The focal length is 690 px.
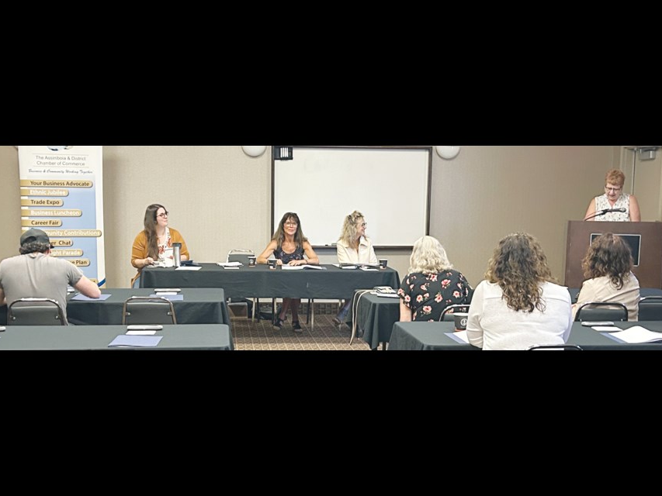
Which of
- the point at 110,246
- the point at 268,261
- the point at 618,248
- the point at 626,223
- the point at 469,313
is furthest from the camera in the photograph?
the point at 110,246

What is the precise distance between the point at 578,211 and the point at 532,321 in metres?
6.03

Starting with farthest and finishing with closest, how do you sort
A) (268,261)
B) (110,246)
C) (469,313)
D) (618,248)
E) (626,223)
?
(110,246)
(268,261)
(626,223)
(618,248)
(469,313)

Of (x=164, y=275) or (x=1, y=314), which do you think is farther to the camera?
(x=164, y=275)

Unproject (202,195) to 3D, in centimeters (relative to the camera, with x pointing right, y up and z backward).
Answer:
(-149, 61, -798)

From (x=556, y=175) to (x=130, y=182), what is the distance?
510 centimetres

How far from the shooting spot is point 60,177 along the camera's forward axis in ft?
23.4

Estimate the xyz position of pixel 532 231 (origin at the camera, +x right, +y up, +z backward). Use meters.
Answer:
(2.49, 0.21, -8.61)

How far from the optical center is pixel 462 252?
336 inches

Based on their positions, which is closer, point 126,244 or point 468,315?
point 468,315

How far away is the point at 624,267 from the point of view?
13.8 feet

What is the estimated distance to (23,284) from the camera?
4.19 metres

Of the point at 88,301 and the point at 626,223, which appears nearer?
the point at 88,301

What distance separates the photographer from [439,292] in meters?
4.43

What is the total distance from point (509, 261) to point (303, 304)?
17.6 feet

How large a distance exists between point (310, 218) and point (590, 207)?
315 centimetres

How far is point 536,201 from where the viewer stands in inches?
337

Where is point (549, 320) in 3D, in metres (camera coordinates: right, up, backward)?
(0.96, -0.32, -3.07)

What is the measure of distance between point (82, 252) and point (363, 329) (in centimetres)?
355

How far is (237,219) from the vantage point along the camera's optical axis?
8.06 meters

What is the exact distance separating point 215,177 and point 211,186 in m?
0.12

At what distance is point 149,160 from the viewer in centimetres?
781

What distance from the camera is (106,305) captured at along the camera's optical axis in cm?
463
